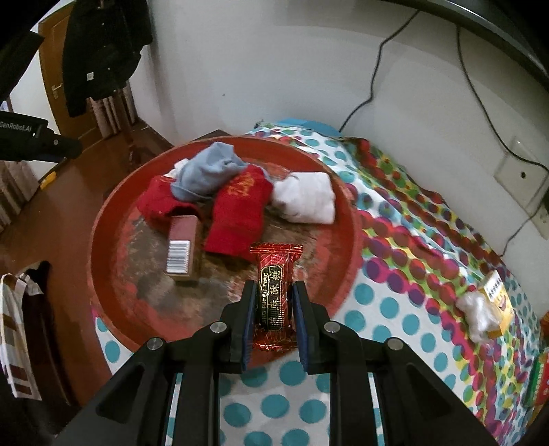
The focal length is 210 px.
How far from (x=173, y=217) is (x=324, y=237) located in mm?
171

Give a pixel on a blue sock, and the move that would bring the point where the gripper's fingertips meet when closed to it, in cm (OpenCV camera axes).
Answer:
[209, 172], offset (-6.5, -9.7, 6.7)

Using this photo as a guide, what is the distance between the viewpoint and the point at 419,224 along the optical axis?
0.266 m

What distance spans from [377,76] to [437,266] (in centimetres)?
31.6

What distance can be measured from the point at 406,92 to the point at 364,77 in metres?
0.080

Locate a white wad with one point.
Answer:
(477, 316)

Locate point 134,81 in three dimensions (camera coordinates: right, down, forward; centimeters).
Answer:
(-137.6, -149.1, 132.0)

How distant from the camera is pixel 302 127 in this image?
14.19 inches

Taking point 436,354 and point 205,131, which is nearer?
point 436,354

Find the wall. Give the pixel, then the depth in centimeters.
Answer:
[343, 57], 26.8 centimeters

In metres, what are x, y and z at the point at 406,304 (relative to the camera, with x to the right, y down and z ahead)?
(0.149, 0.081, 0.194)

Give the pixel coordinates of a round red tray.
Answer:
[113, 220]

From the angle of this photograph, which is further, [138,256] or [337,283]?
[138,256]

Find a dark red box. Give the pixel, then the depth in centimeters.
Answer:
(182,247), 18.9 centimeters

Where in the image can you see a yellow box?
(498, 302)

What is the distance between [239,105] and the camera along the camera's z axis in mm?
560

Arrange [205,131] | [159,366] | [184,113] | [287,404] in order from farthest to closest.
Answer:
[184,113], [205,131], [287,404], [159,366]

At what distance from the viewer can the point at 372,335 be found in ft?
0.579

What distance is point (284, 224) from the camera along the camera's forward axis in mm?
255

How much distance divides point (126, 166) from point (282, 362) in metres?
1.805

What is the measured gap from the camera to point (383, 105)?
28.3 cm

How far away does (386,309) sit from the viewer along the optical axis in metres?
0.192

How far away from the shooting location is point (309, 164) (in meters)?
0.286
